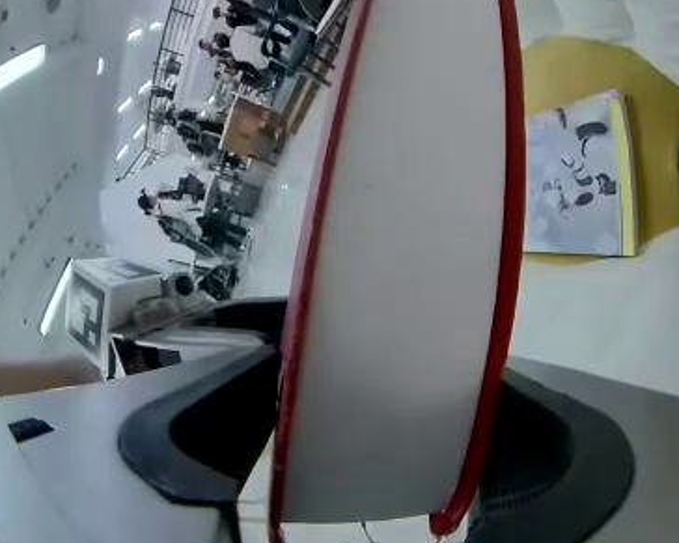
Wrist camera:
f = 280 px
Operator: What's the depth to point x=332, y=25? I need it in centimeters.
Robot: 86.5
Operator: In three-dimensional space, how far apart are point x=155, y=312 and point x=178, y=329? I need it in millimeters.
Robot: 26
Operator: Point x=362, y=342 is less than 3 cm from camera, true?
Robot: no
